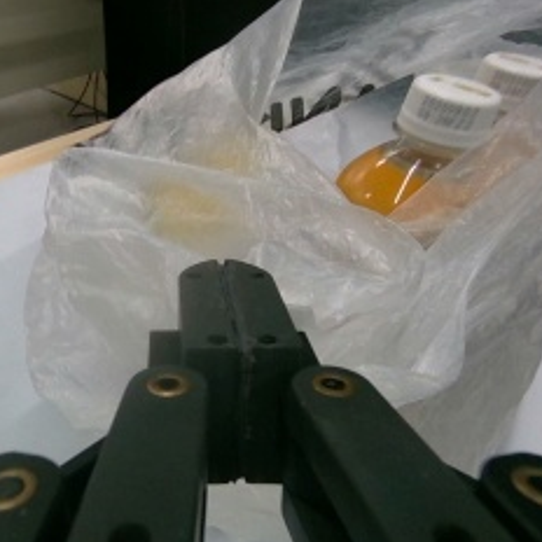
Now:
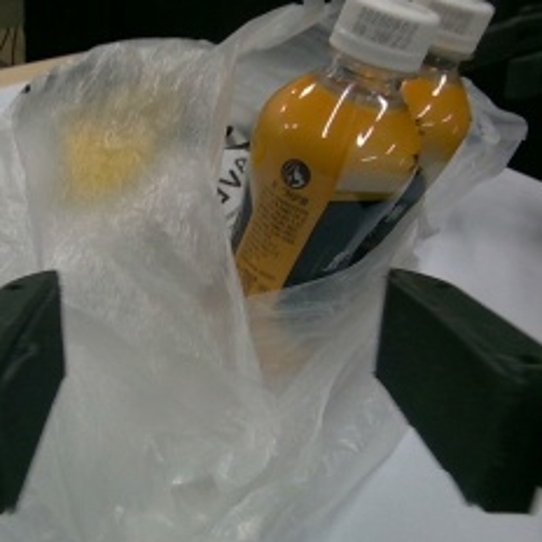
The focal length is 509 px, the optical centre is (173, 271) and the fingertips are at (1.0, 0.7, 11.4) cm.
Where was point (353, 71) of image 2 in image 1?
[419, 150]
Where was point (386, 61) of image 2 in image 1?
[450, 141]
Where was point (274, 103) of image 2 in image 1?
[349, 173]
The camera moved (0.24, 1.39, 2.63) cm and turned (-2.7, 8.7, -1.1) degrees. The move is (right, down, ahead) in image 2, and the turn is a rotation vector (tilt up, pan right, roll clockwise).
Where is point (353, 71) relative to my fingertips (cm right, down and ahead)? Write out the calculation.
Match in image 1: (419, 150)
Lens distortion: small
Without the rotation = (419, 150) rotated by (2.7, -8.7, 1.1) degrees = (334, 136)
Shift in y = 136 − 71 = 65 px
Pixels from centre = 136 − 271 = -135 px
Depth = (focal length × move down − pixels from centre × move ahead) / shift = (509 × 1.39 − (-135) × 2.63) / 65 = (707.51 − (-355.05)) / 65 = 1062.56 / 65 = 16.3 cm
Right of the camera = (x − centre x) × depth / focal length = (353 − 173) × 16.3 / 509 = 5.8 cm
Down from the camera = (y − centre y) × depth / focal length = (71 − 271) × 16.3 / 509 = -6.4 cm
From the fingertips = (right, down, depth) − fingertips = (5.8, -6.4, 16.3) − (1.0, 0.7, 11.4) = (4.8, -7.1, 4.9) cm
Between the fingers? no
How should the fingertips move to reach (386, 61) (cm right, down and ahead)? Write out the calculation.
Match in image 1: (450, 141)
Lens distortion: small
Without the rotation = (450, 141) rotated by (2.7, -8.7, 1.1) degrees = (362, 129)
Shift in y = 129 − 61 = 68 px
Pixels from centre = 129 − 271 = -142 px
Depth = (focal length × move down − pixels from centre × move ahead) / shift = (509 × 1.39 − (-142) × 2.63) / 68 = (707.51 − (-373.46)) / 68 = 1080.97 / 68 = 15.9 cm
Right of the camera = (x − centre x) × depth / focal length = (386 − 173) × 15.9 / 509 = 6.7 cm
Down from the camera = (y − centre y) × depth / focal length = (61 − 271) × 15.9 / 509 = -6.6 cm
From the fingertips = (right, down, depth) − fingertips = (6.7, -6.6, 15.9) − (1.0, 0.7, 11.4) = (5.7, -7.3, 4.5) cm
Between the fingers? no
